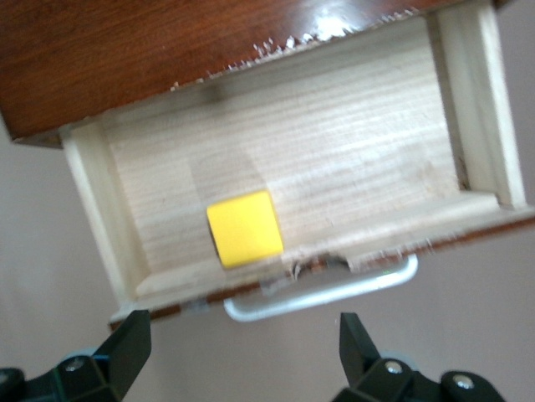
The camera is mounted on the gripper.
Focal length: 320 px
pre-approach end effector alignment for the drawer at pixel x=351, y=160 ... 84 mm right / 82 mm up
left/right shift for the block at pixel x=244, y=229 ... 7 mm left
jaw tip to the handle at pixel x=322, y=289 distance ... 137 mm
fingertip approach distance the block at pixel x=244, y=229 ... 86 mm
fingers to the drawer at pixel x=351, y=160 forward along the tool axis ... 132 mm
